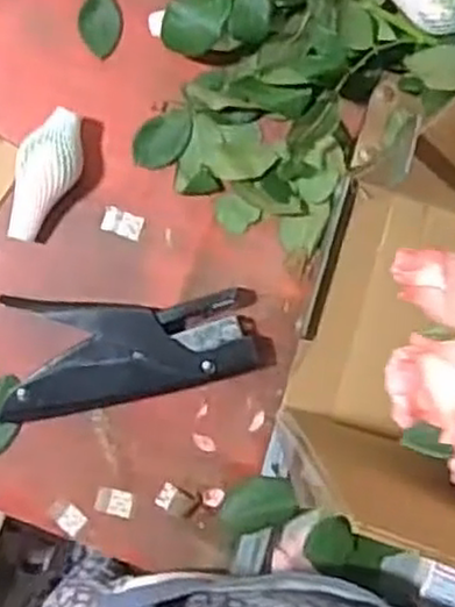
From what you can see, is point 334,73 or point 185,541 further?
point 185,541

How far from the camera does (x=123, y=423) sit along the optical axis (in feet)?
1.692

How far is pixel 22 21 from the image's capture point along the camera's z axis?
0.507 m

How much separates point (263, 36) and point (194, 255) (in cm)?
14.1

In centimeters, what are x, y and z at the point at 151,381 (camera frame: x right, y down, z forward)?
(-4.5, 4.5, 49.4)

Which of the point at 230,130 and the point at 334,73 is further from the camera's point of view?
the point at 230,130

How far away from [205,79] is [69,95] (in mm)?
87

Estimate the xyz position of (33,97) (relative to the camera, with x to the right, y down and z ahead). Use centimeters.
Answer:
(-12.2, -13.0, 50.4)

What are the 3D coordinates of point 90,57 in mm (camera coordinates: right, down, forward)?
(-88, -157, 509)

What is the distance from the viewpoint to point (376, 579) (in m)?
0.507

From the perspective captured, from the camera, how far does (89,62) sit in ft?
1.670

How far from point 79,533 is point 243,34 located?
1.035ft

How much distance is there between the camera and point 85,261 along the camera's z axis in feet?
1.681

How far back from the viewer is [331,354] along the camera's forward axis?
0.493m

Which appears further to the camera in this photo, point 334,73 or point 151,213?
point 151,213

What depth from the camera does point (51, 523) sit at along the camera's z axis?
51.4 cm

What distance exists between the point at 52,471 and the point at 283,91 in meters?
0.273

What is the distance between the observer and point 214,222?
1.677ft

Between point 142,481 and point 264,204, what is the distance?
0.185 m

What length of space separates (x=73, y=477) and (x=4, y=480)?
0.136 ft

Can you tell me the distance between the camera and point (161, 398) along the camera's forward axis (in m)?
0.517
